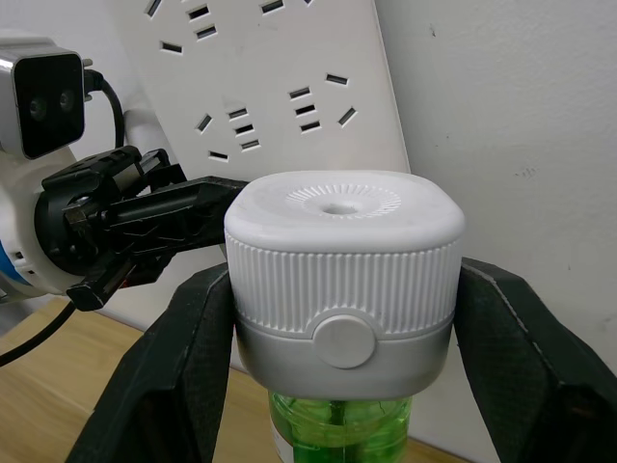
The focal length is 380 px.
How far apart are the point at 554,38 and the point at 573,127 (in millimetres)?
35

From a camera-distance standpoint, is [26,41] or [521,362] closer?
[521,362]

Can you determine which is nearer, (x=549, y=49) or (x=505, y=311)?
(x=505, y=311)

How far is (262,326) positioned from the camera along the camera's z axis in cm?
8.2

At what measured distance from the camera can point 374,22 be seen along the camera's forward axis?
0.426ft

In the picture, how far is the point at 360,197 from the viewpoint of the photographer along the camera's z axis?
10.0 centimetres

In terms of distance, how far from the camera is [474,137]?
0.526ft

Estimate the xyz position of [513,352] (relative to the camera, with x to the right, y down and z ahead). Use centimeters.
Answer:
(3.8, 2.2, 6.7)

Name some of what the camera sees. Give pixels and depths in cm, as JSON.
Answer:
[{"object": "green liquid bottle", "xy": [339, 428], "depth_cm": 9.7}]

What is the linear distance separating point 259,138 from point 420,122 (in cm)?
7.2

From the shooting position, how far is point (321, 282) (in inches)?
2.97

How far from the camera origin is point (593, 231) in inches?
6.31

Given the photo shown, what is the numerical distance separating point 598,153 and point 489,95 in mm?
48

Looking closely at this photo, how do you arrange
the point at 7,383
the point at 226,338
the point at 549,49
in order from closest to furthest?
the point at 226,338
the point at 549,49
the point at 7,383

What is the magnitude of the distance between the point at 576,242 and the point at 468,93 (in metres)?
0.085

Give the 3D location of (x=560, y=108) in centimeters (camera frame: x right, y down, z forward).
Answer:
(9.9, -4.8, 14.2)

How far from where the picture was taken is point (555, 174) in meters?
0.154

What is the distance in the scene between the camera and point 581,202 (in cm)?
15.6
